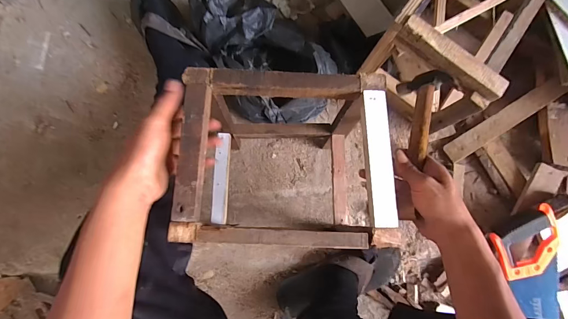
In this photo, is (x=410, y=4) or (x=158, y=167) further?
(x=410, y=4)

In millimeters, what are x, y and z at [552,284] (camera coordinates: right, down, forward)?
(536, 249, 642)

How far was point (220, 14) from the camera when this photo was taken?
0.661 metres

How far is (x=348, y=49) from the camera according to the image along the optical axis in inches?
28.19

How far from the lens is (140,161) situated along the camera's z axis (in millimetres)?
325

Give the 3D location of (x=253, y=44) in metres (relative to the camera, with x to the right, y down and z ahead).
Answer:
(-0.070, -0.260, 0.727)

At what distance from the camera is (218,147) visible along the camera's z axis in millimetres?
593

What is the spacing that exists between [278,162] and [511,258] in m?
0.508

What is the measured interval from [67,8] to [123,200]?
0.734m

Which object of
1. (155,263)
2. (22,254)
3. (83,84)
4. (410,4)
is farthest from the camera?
(83,84)

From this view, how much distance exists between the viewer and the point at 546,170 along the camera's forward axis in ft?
2.261

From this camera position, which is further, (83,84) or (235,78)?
(83,84)

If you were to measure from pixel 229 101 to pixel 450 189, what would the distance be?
50.0 centimetres

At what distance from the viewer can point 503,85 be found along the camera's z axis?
1.767 ft

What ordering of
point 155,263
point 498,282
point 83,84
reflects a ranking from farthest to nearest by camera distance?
1. point 83,84
2. point 155,263
3. point 498,282

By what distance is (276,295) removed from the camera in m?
0.688

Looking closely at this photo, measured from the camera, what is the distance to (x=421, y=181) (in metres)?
0.409

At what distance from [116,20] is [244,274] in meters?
0.677

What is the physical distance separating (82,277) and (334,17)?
2.477 ft

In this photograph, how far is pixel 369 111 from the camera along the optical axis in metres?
0.399

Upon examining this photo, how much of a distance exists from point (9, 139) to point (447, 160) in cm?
98.1

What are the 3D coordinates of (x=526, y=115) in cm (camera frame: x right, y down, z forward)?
(55.1, -10.1, 73.1)
